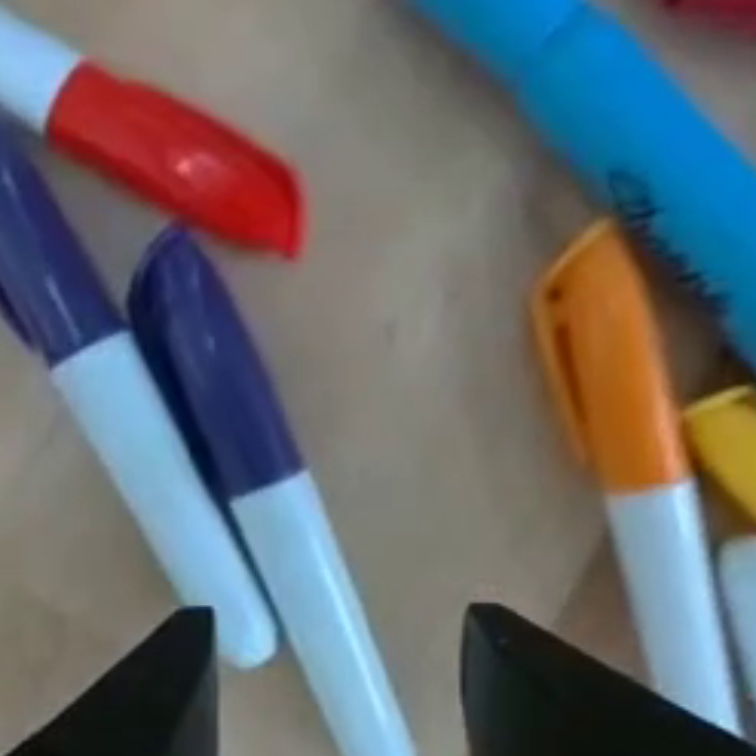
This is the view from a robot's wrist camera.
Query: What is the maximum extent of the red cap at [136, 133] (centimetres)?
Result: 3.7cm
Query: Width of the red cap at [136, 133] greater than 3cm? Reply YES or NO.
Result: NO
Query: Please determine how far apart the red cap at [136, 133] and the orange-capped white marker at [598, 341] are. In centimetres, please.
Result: 7.0cm
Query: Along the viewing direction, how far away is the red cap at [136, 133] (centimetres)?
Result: 13.6cm
